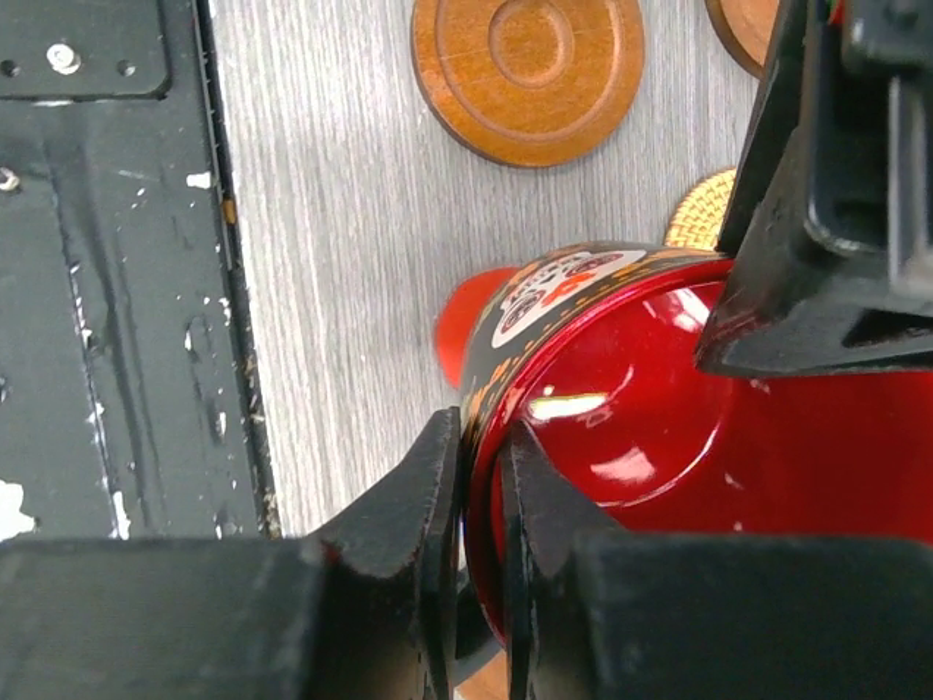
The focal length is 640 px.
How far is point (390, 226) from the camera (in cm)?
29.3
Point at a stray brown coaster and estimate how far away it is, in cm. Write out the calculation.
Location: (530, 65)
Edges: (420, 83), (638, 83)
Size in the image = 638 - 420 = 218 px
Physical size ≈ 10.4 cm
Depth = focal length * physical size / size in the image = 640 * 10.4 / 218 = 30.5 cm
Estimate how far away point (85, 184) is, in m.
0.258
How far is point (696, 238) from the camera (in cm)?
32.6
